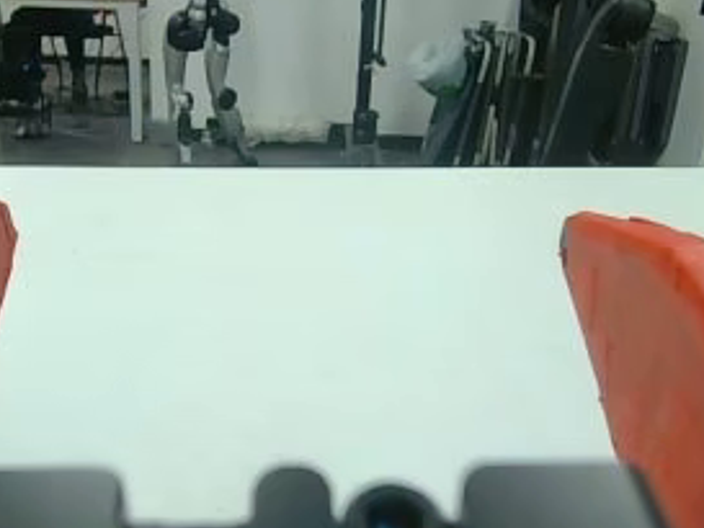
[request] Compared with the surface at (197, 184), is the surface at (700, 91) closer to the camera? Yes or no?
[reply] No
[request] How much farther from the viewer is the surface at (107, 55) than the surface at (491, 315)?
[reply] 3.28 m
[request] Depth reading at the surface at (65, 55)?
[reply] 3.69 m
